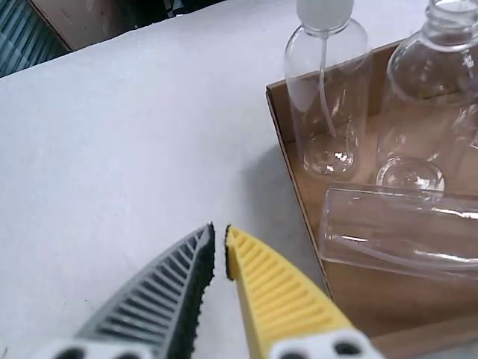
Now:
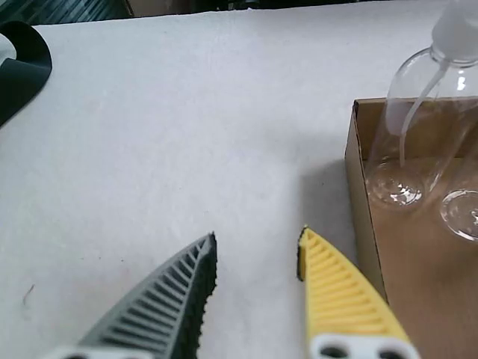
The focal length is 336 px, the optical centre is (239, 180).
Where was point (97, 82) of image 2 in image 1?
[32, 129]
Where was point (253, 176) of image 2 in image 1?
[199, 183]
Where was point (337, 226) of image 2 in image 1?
[286, 210]
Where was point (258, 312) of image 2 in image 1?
[225, 315]
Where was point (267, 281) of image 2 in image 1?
[229, 282]
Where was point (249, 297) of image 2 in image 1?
[214, 303]
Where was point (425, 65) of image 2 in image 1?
[304, 39]
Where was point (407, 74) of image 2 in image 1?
[293, 52]
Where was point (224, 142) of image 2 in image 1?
[165, 156]
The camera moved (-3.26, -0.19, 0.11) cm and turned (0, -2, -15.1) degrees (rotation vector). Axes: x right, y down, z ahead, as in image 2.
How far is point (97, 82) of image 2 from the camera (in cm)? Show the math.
Match in image 1: (32, 129)
Lens distortion: small
Corrected for the turn = (32, 129) rotated by (0, 2, 15.1) degrees = (68, 80)
Shift in x = 68 - 97 = -29 px
Pixels from centre = 68 - 239 = -171 px
Depth = (focal length * move right - pixels from centre * move ahead) / shift = (336 * (-3.26) - (-171) * 0.11) / (-29) = (-1095.36 - (-18.81)) / (-29) = -1076.55 / (-29) = 37.1 cm
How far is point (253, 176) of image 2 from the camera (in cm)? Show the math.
Match in image 1: (199, 183)
Lens distortion: small
Corrected for the turn = (199, 183) rotated by (0, 2, 15.1) degrees = (211, 174)
Shift in x = 211 - 253 = -42 px
Pixels from centre = 211 - 239 = -28 px
Depth = (focal length * move right - pixels from centre * move ahead) / shift = (336 * (-3.26) - (-28) * 0.11) / (-42) = (-1095.36 - (-3.08)) / (-42) = -1092.28 / (-42) = 26.0 cm
